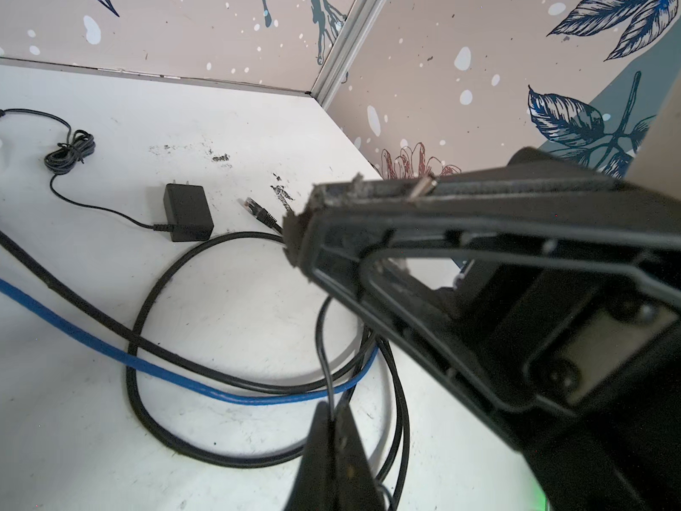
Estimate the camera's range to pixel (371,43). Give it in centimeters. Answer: 60.9
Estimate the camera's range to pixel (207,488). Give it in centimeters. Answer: 19.1
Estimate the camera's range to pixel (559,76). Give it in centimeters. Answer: 46.4
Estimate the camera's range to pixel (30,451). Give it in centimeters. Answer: 15.6
